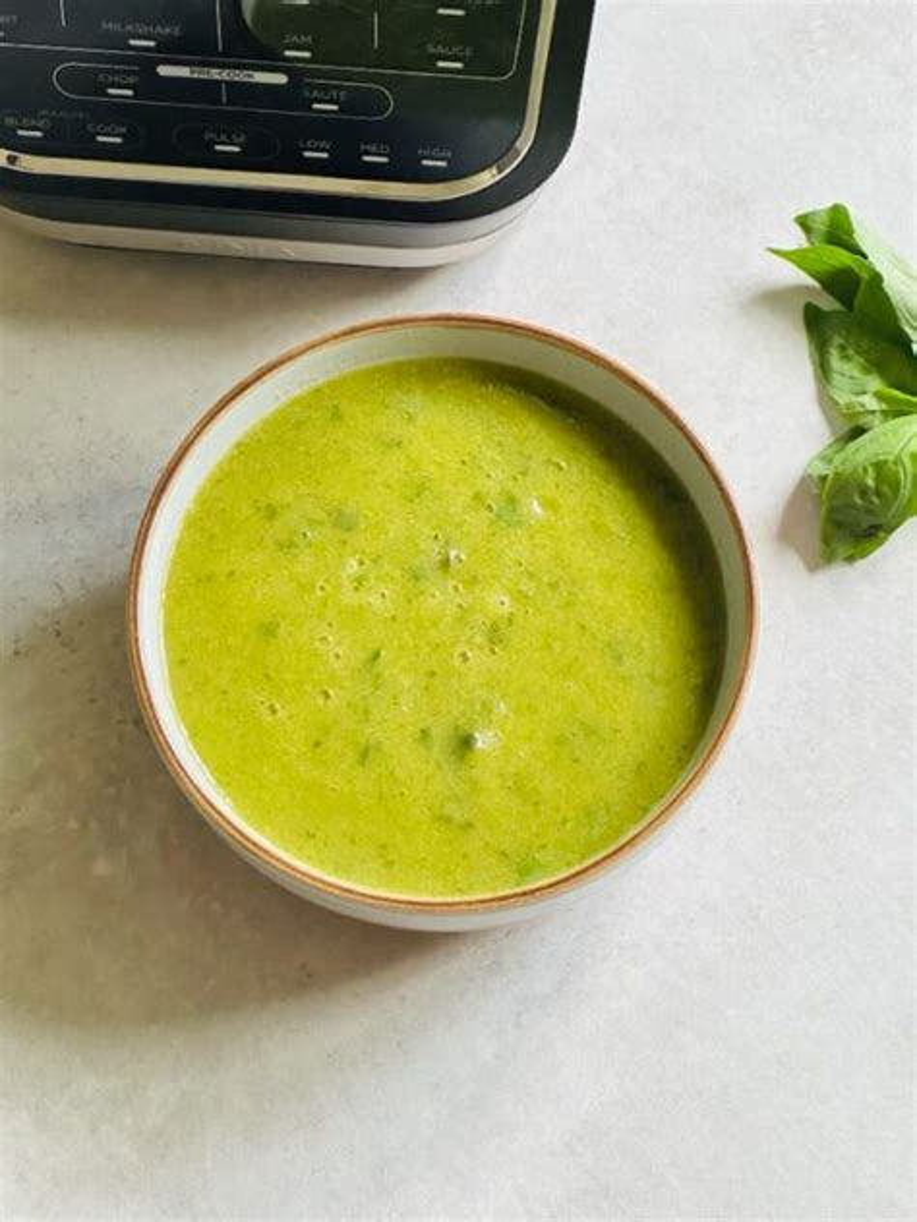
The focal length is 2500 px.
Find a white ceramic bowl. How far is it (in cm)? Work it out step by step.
Location: (356, 356)
Endpoints: (194, 803), (635, 379)
Size in pixels = √((635 − 194)² + (803 − 379)²) = 612 px
Physical size ≈ 16.2 cm
Depth = focal length × physical size / size in pixels = 2500 × 16.2 / 612 = 66.2 cm
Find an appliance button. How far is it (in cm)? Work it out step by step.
Location: (312, 97)
Endpoints: (227, 91), (393, 103)
Size in pixels = √((393 − 227)² + (103 − 91)²) = 166 px
Physical size ≈ 4.5 cm
Depth = focal length × physical size / size in pixels = 2500 × 4.5 / 166 = 67.8 cm
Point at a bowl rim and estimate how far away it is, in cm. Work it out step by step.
Location: (387, 898)
Endpoints: (289, 880), (596, 352)
Size in pixels = √((596 − 289)² + (880 − 352)²) = 611 px
Physical size ≈ 15.3 cm
Depth = focal length × physical size / size in pixels = 2500 × 15.3 / 611 = 62.6 cm
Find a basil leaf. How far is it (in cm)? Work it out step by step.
Location: (830, 269)
Endpoints: (772, 246), (869, 279)
Size in pixels = √((869 − 772)² + (279 − 246)²) = 102 px
Physical size ≈ 3.0 cm
Depth = focal length × physical size / size in pixels = 2500 × 3.0 / 102 = 73.5 cm
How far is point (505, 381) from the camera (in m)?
0.69
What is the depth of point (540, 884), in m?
0.62
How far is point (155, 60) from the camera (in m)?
0.67
